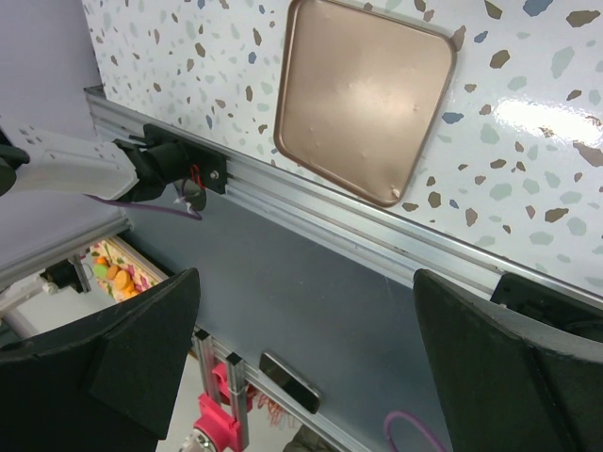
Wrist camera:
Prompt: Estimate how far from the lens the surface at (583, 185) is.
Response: About 31.1 cm.

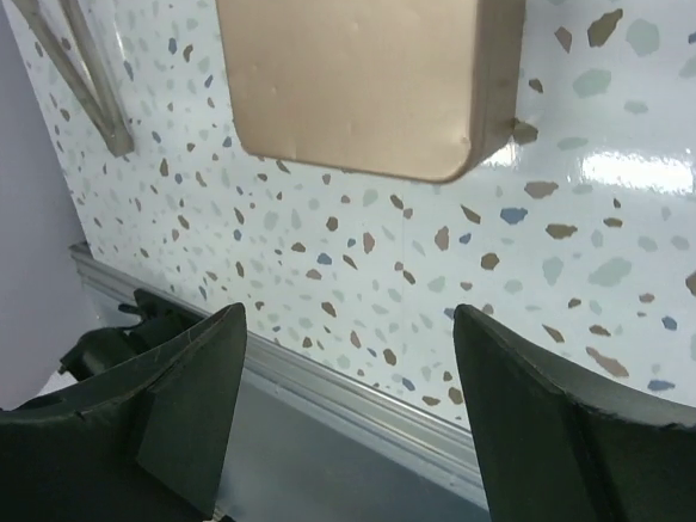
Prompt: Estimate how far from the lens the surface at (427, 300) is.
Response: About 39.6 cm.

